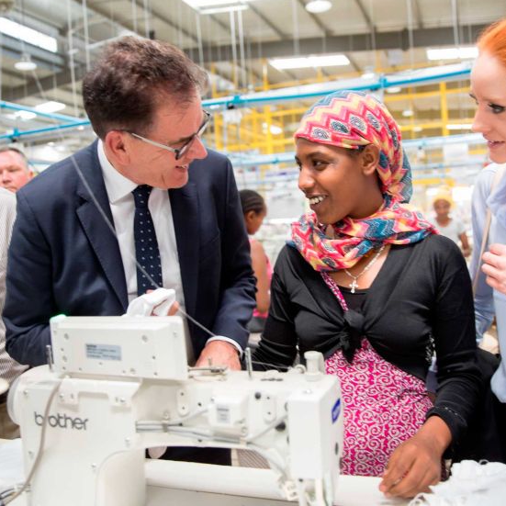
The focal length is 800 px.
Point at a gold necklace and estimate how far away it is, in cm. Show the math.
Position in the image: (364, 270)
Edges: (350, 291), (384, 244)
Apparent span = sqrt((384 - 350)**2 + (291 - 244)**2) = 58 px
True span ~ 10.3 cm
Depth = focal length * true span / apparent span = 800 * 10.3 / 58 = 142.1 cm
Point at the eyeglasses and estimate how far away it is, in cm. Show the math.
Position in the image: (184, 147)
Edges: (133, 137), (205, 130)
Apparent span = sqrt((205 - 133)**2 + (137 - 130)**2) = 72 px
True span ~ 13.0 cm
Depth = focal length * true span / apparent span = 800 * 13.0 / 72 = 144.4 cm
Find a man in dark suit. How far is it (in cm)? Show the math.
Position in the image: (106, 219)
Edges: (45, 362), (169, 45)
Apparent span = sqrt((169 - 45)**2 + (362 - 45)**2) = 340 px
True span ~ 62.0 cm
Depth = focal length * true span / apparent span = 800 * 62.0 / 340 = 145.9 cm
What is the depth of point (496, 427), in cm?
140.8
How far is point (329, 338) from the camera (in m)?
1.408
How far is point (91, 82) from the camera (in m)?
1.409
